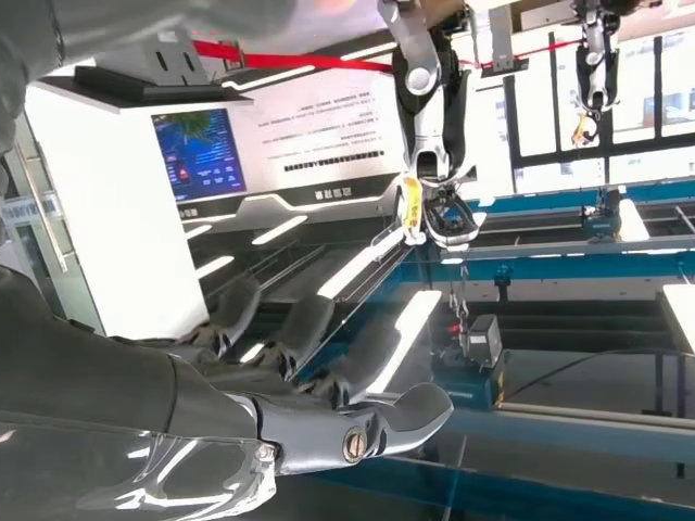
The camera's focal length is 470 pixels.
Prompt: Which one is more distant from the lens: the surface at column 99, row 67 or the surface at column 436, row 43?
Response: the surface at column 436, row 43

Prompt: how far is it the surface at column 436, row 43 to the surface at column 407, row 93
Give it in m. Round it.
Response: 0.2 m

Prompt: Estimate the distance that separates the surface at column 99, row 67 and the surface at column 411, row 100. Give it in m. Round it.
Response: 0.9 m

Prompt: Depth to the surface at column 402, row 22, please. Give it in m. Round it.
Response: 1.5 m

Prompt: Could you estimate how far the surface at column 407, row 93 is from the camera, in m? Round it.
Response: 1.6 m

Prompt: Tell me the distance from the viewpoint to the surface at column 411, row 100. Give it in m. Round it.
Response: 1.6 m

